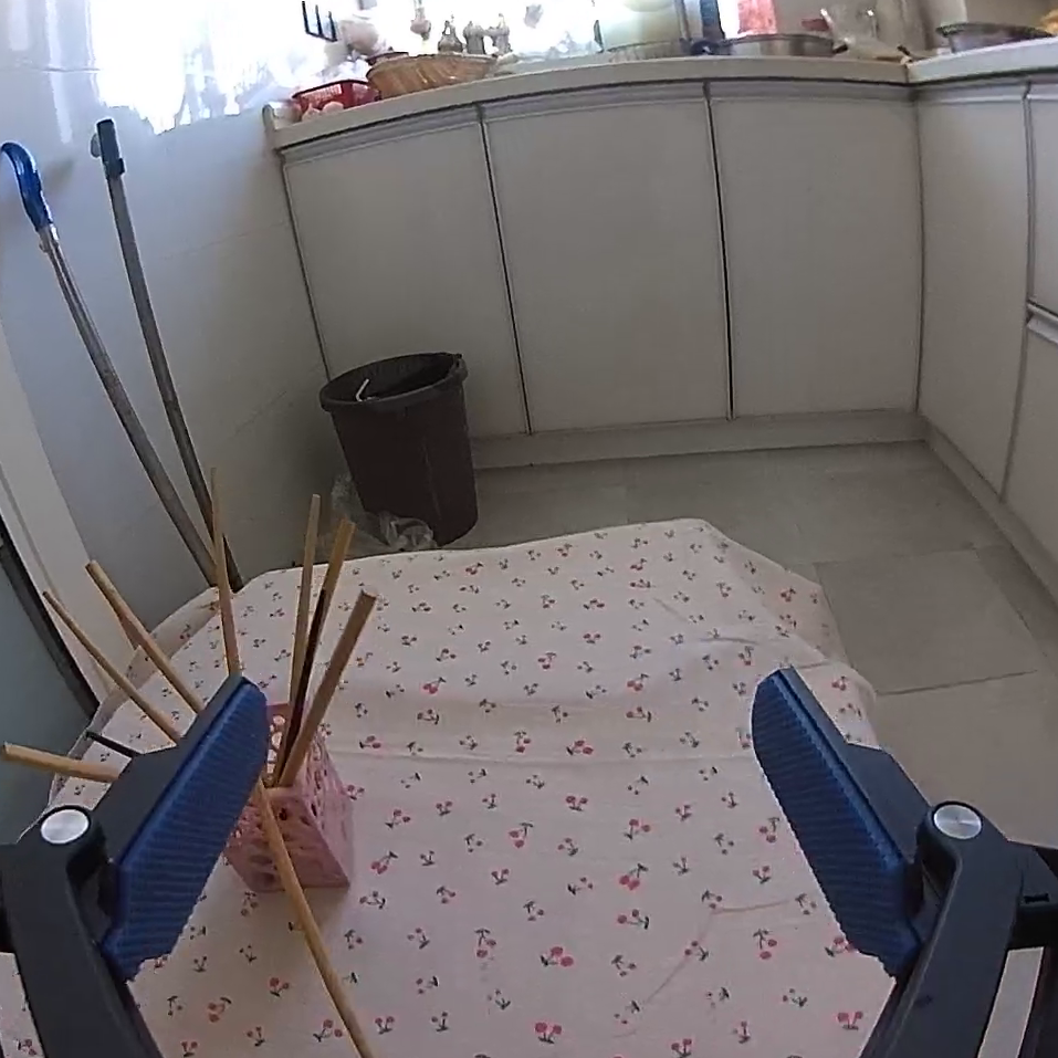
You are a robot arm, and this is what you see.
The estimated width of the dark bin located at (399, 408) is 21.9 cm.
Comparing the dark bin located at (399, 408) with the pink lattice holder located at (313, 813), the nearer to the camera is the pink lattice holder.
